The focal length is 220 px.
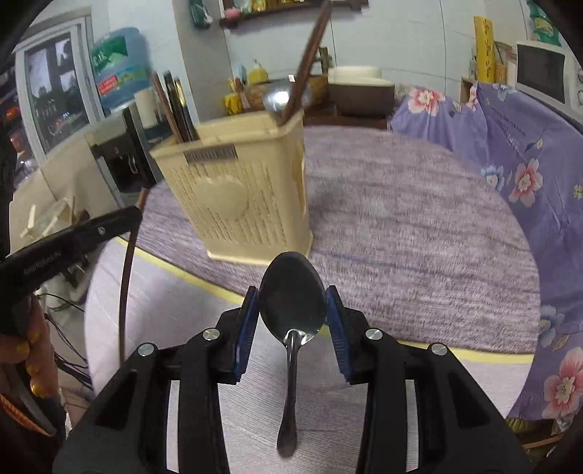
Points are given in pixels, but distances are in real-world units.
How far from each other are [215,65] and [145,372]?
4.216ft

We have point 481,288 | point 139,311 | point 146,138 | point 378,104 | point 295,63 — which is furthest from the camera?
point 295,63

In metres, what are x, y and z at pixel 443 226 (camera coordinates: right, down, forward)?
(0.204, -0.011, 0.254)

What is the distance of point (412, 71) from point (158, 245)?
4.177ft

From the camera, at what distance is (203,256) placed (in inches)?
11.17

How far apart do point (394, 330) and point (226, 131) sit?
26.0cm

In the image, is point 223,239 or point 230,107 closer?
point 223,239

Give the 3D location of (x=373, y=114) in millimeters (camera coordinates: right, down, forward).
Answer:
(274, -407, 642)

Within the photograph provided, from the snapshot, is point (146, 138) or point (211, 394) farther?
point (146, 138)

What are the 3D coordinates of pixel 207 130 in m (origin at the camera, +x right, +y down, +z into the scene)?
(-0.095, -0.117, 0.219)

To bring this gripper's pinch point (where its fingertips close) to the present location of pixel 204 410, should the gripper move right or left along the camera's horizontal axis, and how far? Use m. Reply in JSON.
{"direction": "left", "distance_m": 0.025}

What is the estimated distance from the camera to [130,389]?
0.04 meters

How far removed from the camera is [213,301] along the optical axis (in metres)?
0.23

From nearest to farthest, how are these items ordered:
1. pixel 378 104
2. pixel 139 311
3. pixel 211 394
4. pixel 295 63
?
1. pixel 211 394
2. pixel 139 311
3. pixel 378 104
4. pixel 295 63

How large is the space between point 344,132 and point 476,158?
0.54 meters

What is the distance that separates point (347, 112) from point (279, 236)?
2.147 ft

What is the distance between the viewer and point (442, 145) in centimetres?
57.3

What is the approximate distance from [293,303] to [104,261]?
0.40 metres

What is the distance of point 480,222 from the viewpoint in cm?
24.2

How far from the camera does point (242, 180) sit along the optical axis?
175mm

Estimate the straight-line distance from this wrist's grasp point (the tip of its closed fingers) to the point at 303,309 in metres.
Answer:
0.02

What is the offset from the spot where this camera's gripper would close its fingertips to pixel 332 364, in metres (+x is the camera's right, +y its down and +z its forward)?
(0.033, 0.073, 0.036)

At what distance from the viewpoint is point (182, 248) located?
30.1 centimetres

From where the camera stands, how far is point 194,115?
33.75 inches

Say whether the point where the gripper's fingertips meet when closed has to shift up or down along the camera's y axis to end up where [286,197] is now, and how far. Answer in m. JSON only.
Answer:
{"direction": "up", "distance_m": 0.067}

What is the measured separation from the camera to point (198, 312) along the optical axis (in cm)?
22.1
